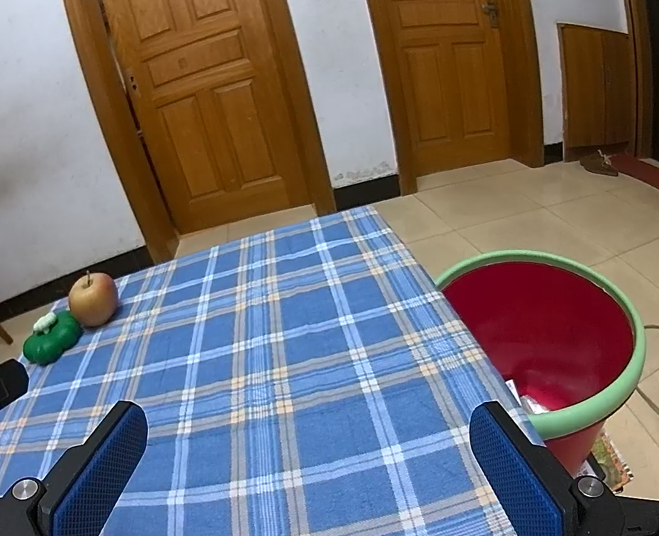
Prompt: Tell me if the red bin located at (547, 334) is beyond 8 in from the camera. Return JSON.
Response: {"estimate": true}

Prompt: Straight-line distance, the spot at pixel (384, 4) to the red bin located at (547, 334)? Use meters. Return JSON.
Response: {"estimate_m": 1.714}

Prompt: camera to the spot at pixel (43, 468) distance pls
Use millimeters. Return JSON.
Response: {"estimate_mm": 247}

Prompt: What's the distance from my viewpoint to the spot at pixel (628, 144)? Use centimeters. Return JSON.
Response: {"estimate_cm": 208.3}

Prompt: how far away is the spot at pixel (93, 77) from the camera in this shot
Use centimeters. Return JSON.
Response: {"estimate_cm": 138.4}

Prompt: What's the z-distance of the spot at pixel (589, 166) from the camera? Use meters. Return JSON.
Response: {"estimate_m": 1.939}

